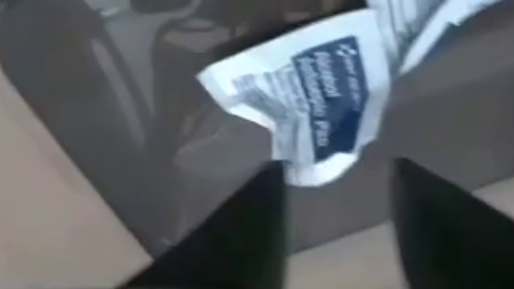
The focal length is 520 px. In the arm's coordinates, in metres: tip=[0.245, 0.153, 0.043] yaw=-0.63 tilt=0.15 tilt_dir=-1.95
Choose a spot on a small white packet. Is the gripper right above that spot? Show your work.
Small white packet: pixel (305, 83)
Spot straight below the gripper: (319, 91)
Gap right in the image ~ -0.003 m
Gap up in the image ~ 0.001 m
Image right, in the arm's axes = (cos(yaw), sin(yaw)) = (cos(-0.63), sin(-0.63)) = (0.808, -0.589)
Image up, in the arm's axes = (-sin(yaw), cos(yaw)) = (0.589, 0.808)
Move = gap right * image right + gap up * image up = -0.003 * (0.808, -0.589) + 0.001 * (0.589, 0.808) = (-0.002, 0.003) m
Goal = tip + move = (0.245, 0.153) + (-0.002, 0.003) = (0.243, 0.156) m
Length of the move = sqrt((-0.002)**2 + 0.003**2) = 0.004 m
Lined up (within 0.02 m)? 0.004 < 0.02, so yes
